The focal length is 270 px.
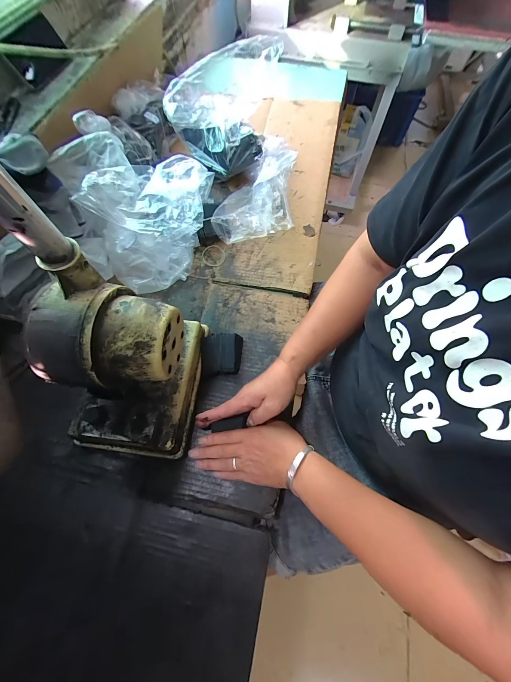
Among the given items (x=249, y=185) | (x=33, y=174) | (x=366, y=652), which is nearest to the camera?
(x=33, y=174)

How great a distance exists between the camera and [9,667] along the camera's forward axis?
30.2cm

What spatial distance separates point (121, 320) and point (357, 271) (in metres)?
0.302

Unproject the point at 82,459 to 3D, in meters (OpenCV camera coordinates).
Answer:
(-0.264, 0.181, 0.408)

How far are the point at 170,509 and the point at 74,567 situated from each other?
13.3 centimetres

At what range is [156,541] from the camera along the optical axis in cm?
37.0

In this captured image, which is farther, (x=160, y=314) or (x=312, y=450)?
(x=312, y=450)

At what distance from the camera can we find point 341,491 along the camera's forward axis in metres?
0.307

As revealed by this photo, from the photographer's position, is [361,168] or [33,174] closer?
[33,174]

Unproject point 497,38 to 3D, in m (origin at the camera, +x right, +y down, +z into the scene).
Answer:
(0.779, -0.974, 0.862)

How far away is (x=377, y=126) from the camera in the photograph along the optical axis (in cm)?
121.6

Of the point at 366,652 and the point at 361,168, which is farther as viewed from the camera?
the point at 361,168

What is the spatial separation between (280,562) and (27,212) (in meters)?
0.526

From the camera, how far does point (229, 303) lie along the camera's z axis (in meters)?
0.526

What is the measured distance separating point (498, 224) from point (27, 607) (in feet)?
2.019

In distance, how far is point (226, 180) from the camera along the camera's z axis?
659 mm

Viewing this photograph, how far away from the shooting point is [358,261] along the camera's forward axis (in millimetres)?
365

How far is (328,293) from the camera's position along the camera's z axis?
38.1 centimetres

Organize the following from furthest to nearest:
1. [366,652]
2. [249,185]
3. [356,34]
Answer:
[356,34]
[366,652]
[249,185]

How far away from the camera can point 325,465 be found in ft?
1.086

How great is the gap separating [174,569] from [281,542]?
0.156 meters

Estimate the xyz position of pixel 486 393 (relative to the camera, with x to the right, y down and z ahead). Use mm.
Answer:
(162, 37, 187)

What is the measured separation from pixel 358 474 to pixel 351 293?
26.1 centimetres
